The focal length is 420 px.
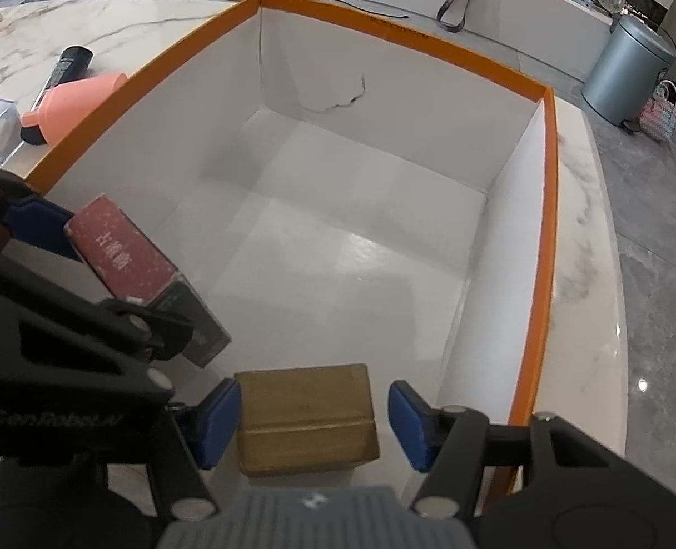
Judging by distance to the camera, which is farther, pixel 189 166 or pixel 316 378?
pixel 189 166

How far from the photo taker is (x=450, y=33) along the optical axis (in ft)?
4.332

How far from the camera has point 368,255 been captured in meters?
0.273

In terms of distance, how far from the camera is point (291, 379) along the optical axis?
16.5cm

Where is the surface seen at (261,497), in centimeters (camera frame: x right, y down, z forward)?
(-1.2, 3.7, 6.1)

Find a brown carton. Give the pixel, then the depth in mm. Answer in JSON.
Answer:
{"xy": [306, 425], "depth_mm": 156}

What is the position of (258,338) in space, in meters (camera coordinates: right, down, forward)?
(-0.046, 0.037, 0.235)

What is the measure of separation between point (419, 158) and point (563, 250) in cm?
14.2

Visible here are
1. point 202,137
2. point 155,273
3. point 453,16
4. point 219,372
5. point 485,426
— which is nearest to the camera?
point 485,426

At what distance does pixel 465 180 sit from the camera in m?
0.314

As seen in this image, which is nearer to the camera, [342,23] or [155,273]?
[155,273]

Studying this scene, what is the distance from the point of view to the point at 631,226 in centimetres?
94.9

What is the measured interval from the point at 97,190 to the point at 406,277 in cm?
19.2

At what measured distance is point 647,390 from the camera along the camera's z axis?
2.293ft

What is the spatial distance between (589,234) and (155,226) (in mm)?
354

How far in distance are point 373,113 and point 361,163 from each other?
0.041 meters

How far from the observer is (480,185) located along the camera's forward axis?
1.027 feet

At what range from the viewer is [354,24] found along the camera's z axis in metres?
0.242
